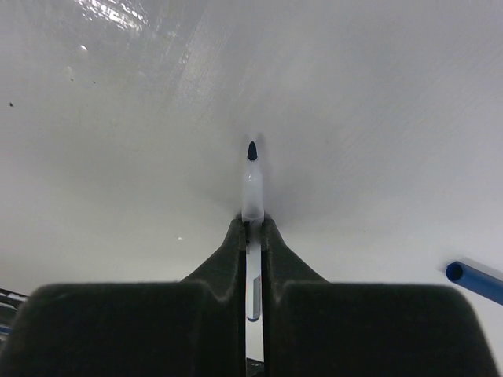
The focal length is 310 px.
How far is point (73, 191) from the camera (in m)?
0.14
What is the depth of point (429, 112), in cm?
10.5
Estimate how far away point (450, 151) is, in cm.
11.6
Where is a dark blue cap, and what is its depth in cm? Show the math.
Pixel: (474, 283)
Edges: (472, 290), (481, 270)
Span in the image = sqrt((481 - 472)^2 + (290 - 270)^2) = 22 px
Actual span ≈ 1.2 cm
Depth = focal length * actual span / span in the image = 310 * 1.2 / 22 = 16.9 cm
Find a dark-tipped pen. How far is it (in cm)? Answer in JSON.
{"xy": [251, 184], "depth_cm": 12.9}
